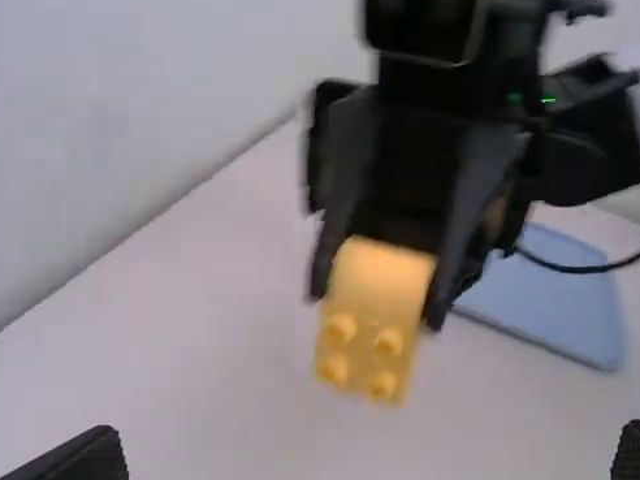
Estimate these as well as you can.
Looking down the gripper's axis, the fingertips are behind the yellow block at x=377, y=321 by 2.5 inches.
